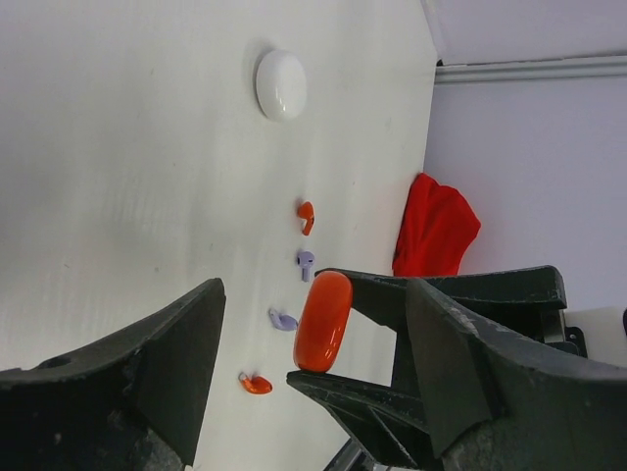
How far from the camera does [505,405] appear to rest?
73 mm

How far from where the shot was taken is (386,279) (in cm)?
19.8

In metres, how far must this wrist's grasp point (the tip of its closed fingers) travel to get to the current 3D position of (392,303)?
0.075

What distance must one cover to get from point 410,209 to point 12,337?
0.624 metres

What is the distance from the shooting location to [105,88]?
165 millimetres

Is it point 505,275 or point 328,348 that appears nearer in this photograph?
point 328,348

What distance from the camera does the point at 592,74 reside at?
72.1 centimetres

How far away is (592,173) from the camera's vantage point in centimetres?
72.6

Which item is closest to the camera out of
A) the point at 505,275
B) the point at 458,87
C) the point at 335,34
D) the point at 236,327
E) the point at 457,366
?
the point at 457,366

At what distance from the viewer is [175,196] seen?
0.210m

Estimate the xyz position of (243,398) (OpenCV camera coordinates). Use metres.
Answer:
(-0.059, 0.127, 0.295)

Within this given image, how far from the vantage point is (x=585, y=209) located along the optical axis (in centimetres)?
72.9

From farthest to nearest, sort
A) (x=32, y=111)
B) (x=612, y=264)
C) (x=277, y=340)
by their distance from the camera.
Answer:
(x=612, y=264)
(x=277, y=340)
(x=32, y=111)

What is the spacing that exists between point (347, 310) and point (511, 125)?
0.778m

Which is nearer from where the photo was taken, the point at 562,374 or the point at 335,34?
the point at 562,374

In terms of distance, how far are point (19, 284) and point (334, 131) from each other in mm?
301

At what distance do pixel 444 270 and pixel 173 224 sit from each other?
24.26 inches

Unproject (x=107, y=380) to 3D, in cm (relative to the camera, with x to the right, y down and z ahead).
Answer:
(-3.6, 2.4, 6.4)

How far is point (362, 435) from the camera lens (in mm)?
190

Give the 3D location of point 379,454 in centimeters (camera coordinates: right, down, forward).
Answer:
(3.0, 11.0, 19.0)

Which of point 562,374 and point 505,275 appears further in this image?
point 505,275

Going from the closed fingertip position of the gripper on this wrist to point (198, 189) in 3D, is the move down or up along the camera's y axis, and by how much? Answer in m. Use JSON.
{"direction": "up", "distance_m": 0.046}

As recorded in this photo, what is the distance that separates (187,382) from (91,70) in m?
0.136

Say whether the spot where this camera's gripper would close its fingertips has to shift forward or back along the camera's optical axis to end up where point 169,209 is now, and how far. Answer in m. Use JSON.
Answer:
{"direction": "forward", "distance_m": 0.057}

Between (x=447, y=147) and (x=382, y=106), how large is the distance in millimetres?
390

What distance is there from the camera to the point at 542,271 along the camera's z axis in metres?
0.190

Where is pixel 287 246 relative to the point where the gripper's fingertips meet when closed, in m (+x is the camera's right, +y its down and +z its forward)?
(-0.025, -0.009, 0.180)
